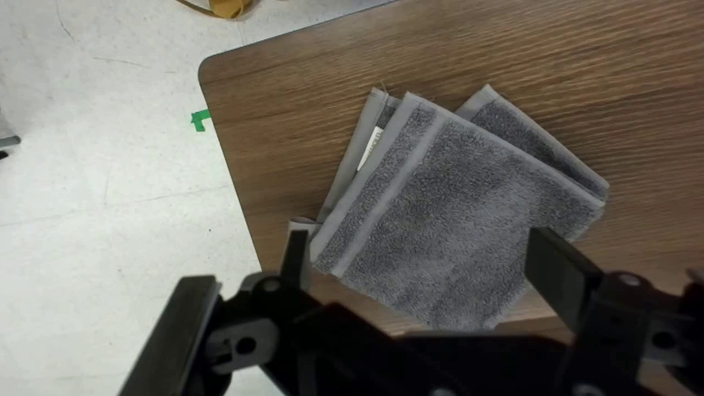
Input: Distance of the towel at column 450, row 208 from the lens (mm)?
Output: 327 millimeters
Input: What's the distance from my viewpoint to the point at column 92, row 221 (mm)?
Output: 1334 millimeters
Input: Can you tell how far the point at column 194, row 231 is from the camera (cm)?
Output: 128.1 centimeters
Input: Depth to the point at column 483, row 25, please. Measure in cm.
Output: 30.2 centimeters
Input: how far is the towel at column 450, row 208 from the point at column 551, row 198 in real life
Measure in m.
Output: 0.075 meters
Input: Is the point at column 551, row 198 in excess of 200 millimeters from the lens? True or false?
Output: true
